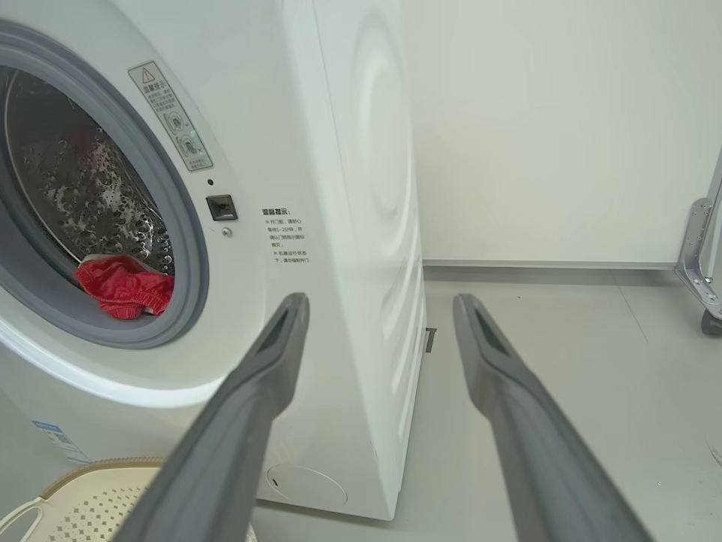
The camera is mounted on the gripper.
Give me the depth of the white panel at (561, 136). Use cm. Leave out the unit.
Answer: 75.9
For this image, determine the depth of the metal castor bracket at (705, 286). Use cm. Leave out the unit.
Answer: 76.2
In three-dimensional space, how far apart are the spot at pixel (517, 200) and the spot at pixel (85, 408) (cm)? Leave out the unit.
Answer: 88.6
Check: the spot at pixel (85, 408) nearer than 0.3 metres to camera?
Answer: nope
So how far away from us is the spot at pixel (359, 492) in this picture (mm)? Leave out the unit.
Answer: 450
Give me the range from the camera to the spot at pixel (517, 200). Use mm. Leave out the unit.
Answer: 840
